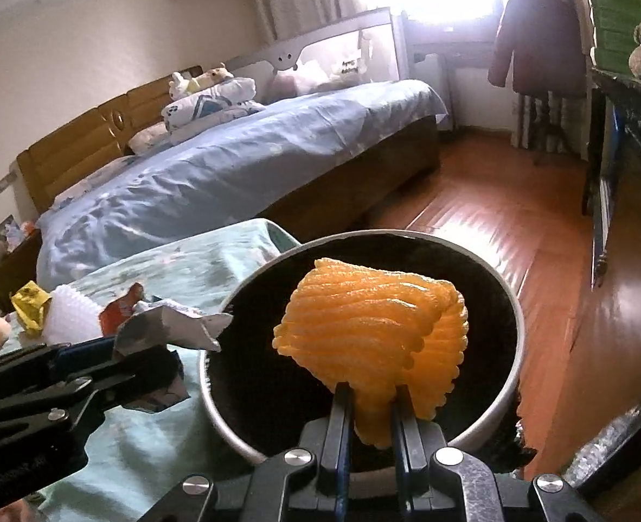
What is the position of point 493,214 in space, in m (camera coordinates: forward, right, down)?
(1.255, 0.707, -0.211)

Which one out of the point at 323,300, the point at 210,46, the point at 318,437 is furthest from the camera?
the point at 210,46

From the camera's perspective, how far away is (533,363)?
661mm

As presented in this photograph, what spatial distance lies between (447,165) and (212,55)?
2.498 metres

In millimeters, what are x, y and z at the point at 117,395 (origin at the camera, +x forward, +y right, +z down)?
(108, -83, 49)

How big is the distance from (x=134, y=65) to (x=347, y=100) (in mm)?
2287

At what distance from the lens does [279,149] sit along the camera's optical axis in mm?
923

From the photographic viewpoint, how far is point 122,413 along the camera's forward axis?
0.219 metres

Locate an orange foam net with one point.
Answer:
(370,324)

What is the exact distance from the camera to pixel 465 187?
151.7cm

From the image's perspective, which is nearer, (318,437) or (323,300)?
(318,437)

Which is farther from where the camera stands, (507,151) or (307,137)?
(507,151)

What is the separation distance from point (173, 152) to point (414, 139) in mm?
1118

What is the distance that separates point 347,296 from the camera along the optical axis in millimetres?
124

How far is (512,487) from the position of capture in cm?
5.7

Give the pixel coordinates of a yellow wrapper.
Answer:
(29, 306)

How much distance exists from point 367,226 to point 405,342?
129.8 centimetres

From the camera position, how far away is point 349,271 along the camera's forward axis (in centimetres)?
13.8

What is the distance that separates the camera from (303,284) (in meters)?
0.144
